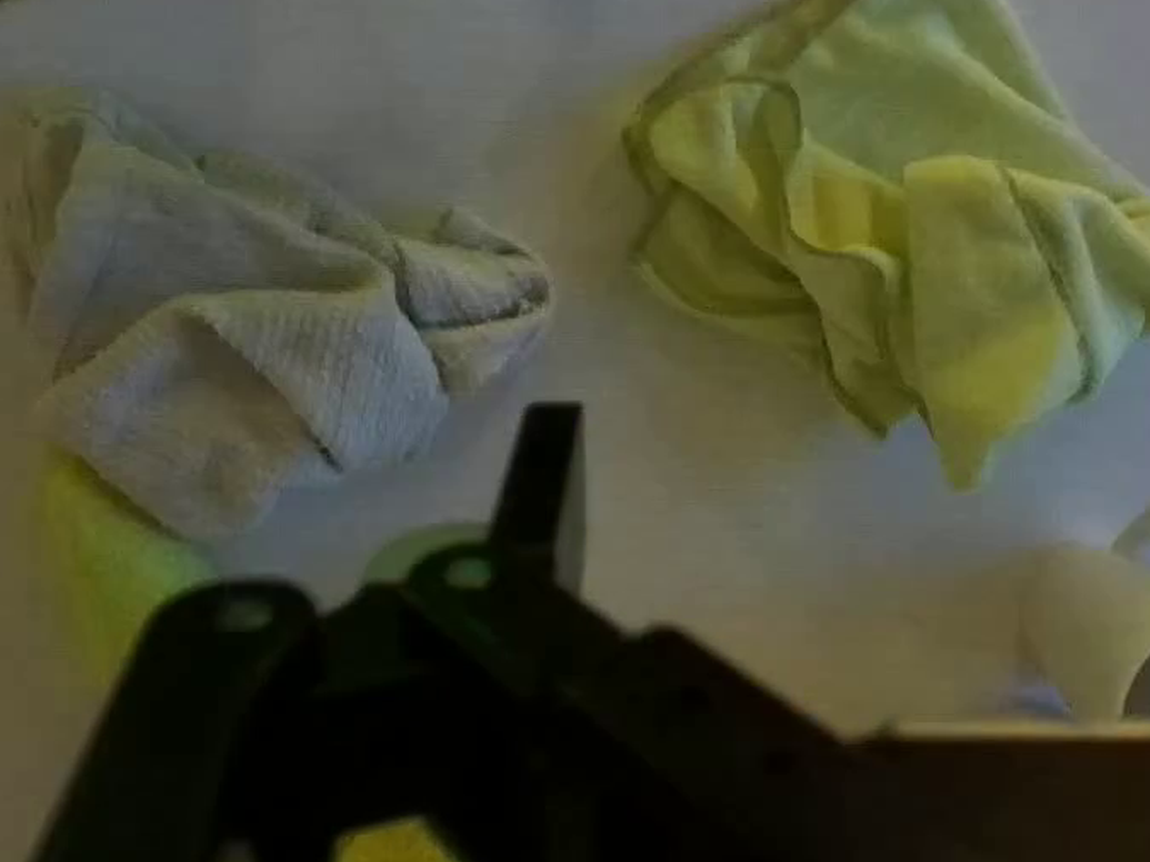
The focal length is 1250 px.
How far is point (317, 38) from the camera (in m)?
0.479
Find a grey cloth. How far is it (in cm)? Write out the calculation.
Position in the image: (254, 331)
Endpoints: (32, 286), (446, 412)
Size in pixels = √((446 - 32)² + (412 - 286)²) = 433 px
Actual size ≈ 14.9 cm
Distance from the camera = focal length × actual size / size in pixels = 1250 × 14.9 / 433 = 43.0 cm
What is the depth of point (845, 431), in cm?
53.5
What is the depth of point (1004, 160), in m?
0.508
